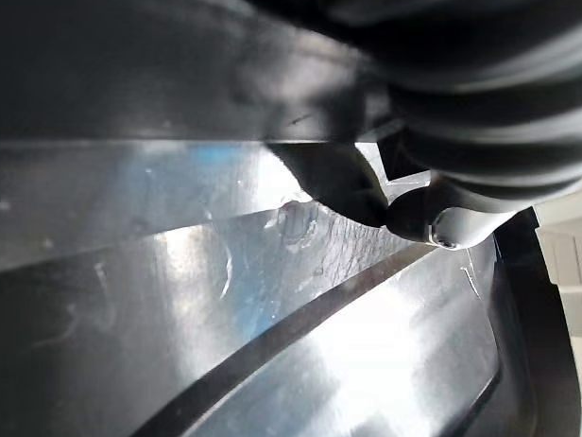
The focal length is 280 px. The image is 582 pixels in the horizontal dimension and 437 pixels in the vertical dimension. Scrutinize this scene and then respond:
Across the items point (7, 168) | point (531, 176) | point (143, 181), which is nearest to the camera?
point (531, 176)

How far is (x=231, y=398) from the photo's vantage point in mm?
121

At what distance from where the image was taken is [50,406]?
8.9cm

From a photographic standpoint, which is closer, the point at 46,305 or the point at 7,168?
the point at 7,168

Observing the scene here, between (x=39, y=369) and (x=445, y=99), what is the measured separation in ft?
0.491

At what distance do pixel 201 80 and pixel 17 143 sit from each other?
0.052m

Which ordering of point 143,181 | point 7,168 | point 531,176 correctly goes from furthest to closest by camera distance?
point 143,181 > point 7,168 > point 531,176

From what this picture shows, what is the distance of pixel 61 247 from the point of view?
0.120 m

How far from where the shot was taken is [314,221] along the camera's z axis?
0.112m

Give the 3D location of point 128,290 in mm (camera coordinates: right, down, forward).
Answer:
(-68, 30, 119)

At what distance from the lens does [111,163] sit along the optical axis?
0.316ft

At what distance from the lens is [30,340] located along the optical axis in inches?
4.57

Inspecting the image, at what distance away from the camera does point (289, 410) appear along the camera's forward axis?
133 millimetres

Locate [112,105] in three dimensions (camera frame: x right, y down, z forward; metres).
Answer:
(-0.050, -0.032, 0.082)

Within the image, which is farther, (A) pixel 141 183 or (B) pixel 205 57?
(A) pixel 141 183

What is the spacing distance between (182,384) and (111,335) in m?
0.038

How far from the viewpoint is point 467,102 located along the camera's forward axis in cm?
7.4

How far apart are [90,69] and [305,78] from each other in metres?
0.060

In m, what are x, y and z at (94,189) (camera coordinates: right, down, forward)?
(-0.066, -0.010, 0.098)

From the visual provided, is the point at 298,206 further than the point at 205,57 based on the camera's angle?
Yes

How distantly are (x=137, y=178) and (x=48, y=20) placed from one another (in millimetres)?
61

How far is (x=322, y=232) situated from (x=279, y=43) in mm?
69

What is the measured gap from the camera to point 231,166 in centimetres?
11.5
